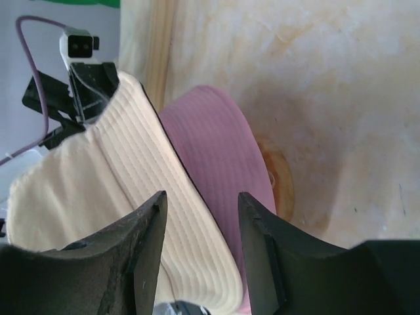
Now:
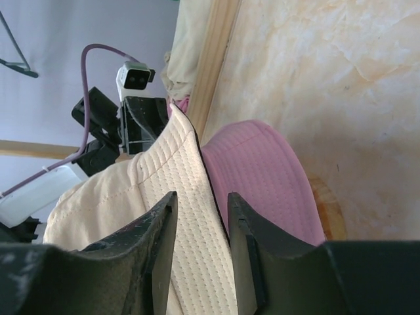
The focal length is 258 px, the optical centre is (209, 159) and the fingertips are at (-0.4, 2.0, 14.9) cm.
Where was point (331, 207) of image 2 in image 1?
[275, 154]
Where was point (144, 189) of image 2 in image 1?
[102, 142]
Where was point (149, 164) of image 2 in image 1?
[104, 123]
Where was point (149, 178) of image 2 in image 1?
[106, 132]
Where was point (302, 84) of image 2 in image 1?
[238, 61]
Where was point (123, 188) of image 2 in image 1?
[82, 146]
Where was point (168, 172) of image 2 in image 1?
[124, 126]
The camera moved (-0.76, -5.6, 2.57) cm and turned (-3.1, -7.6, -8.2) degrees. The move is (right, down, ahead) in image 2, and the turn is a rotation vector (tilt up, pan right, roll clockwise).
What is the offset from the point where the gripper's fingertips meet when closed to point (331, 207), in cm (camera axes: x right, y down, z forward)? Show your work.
Match in image 1: (275, 154)
Lens distortion: small
Corrected for the turn = (275, 154) rotated by (3.1, 7.6, 8.2) degrees = (314, 152)
Disparity in y = 152 - 207 = -55 px
Pixels from centre = 152 - 159 = -7 px
Depth = (focal length · move down - pixels from centre · move ahead) / disparity = (258 · (-5.6) - (-7) · 2.57) / (-55) = (-1444.8 - (-17.99)) / (-55) = -1426.81 / (-55) = 25.9 cm
Right of the camera = (x - centre x) · depth / focal length = (331 - 209) · 25.9 / 258 = 12.2 cm
Down from the camera = (y - centre y) · depth / focal length = (207 - 159) · 25.9 / 258 = 4.8 cm
Offset = (right, down, depth) - fingertips = (12.2, 4.8, 25.9) - (-0.4, 2.0, 14.9) = (12.6, 2.8, 11.0) cm
Between the fingers? no
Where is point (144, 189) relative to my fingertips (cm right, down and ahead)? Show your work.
Match in image 1: (102, 142)
Lens distortion: small
Corrected for the turn = (102, 142) rotated by (3.1, 7.6, 8.2) degrees = (144, 117)
Disparity in y = 117 - 189 = -72 px
Pixels from centre = 117 - 159 = -42 px
Depth = (focal length · move down - pixels from centre · move ahead) / disparity = (258 · (-5.6) - (-42) · 2.57) / (-72) = (-1444.8 - (-107.94)) / (-72) = -1336.86 / (-72) = 18.6 cm
Right of the camera = (x - centre x) · depth / focal length = (144 - 209) · 18.6 / 258 = -4.7 cm
Down from the camera = (y - centre y) · depth / focal length = (189 - 159) · 18.6 / 258 = 2.2 cm
Offset = (right, down, depth) - fingertips = (-4.7, 2.2, 18.6) - (-0.4, 2.0, 14.9) = (-4.3, 0.2, 3.7) cm
Between the fingers? no
